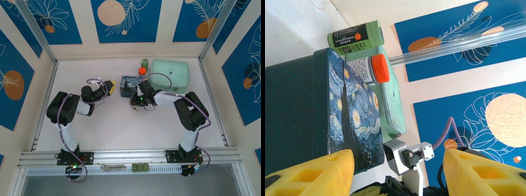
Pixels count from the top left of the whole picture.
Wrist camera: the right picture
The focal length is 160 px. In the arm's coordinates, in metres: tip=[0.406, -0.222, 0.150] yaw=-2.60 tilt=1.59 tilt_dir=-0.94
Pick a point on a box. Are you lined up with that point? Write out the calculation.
Box: at (347, 118)
Spot straight below the gripper: (307, 176)
Error right in the image ≈ 0.000 m
Error up in the image ≈ 0.075 m
Image right, in the arm's axes = (cos(yaw), sin(yaw)) = (cos(-2.60), sin(-2.60)) = (-0.857, -0.516)
Image up, in the arm's axes = (-sin(yaw), cos(yaw)) = (0.516, -0.857)
Move = error right · image right + error up · image up = 0.000 · (-0.857, -0.516) + 0.075 · (0.516, -0.857) = (0.039, -0.064) m
New position = tip + move = (0.406, -0.222) + (0.039, -0.064) = (0.445, -0.286) m
Length of the move = √(0.039² + (-0.064)²) = 0.075 m
Lined up (within 0.02 m)? 0.075 ≥ 0.02, so no
